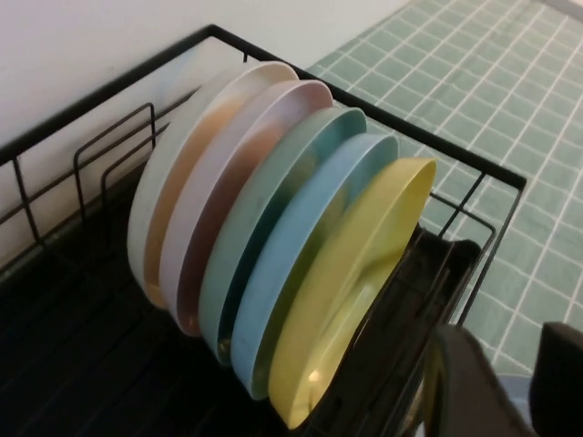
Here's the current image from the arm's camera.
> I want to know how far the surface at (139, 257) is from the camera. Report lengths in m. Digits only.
0.325
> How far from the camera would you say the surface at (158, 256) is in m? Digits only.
0.322
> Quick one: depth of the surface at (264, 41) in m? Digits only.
0.582
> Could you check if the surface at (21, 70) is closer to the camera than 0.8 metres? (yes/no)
Yes.
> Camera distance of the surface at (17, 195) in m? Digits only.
0.411
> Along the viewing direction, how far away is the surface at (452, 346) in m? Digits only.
0.101
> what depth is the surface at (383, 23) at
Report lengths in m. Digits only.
0.806
